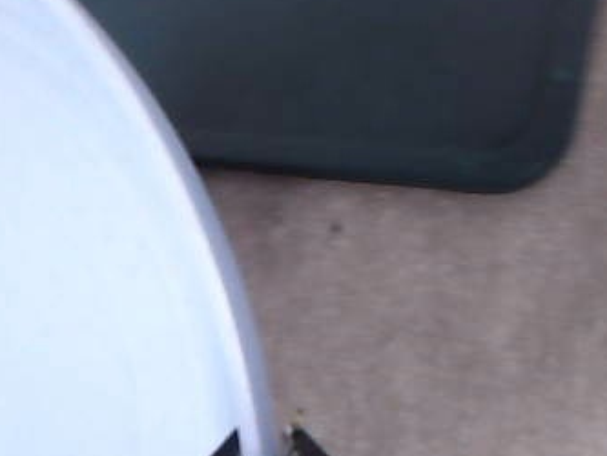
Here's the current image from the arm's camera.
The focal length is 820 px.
pixel (30, 325) ↔ pixel (480, 250) distance (m):
0.158
distance camera to pixel (33, 391) (m):
0.181
pixel (4, 301) range from camera (m):
0.180
